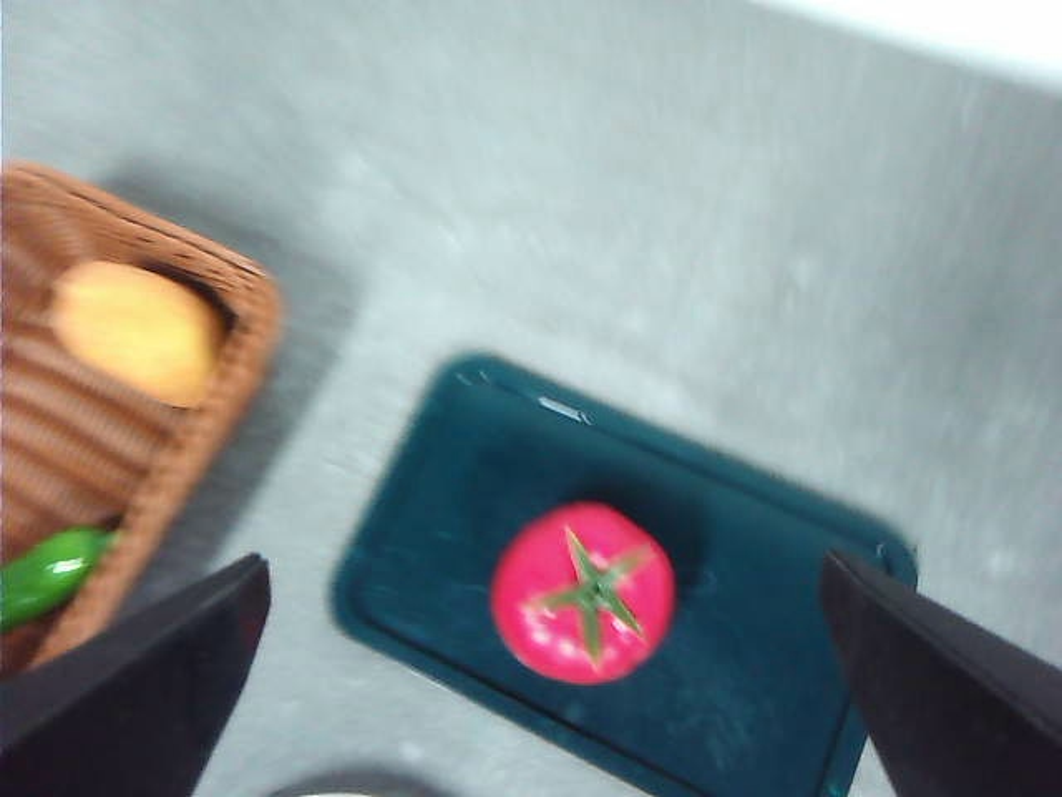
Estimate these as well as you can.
[request] Relative position in the image: is the tomato at (x=584, y=581) right or left of the wicker basket at (x=102, y=455)?
[reply] right
[request] Would the gripper, opening to 20 centimetres, be wide enough for the tomato at (x=584, y=581)? True or false?
[reply] True
[request] Given the location of the tomato at (x=584, y=581), what camera-frame translation (left/right, up/down, forward/back) would bring the tray at (x=735, y=713) to it? Answer in centimeters. Use signs: + is right and down and forward.
[reply] [-7.4, -7.3, -4.4]
[request] Relative to the tray at (x=735, y=713), which way is the green vegetable in the photo: right or left?
[reply] left
[request] Determine whether the green vegetable is down or up from the tray at (x=735, y=713) in the image.
[reply] up
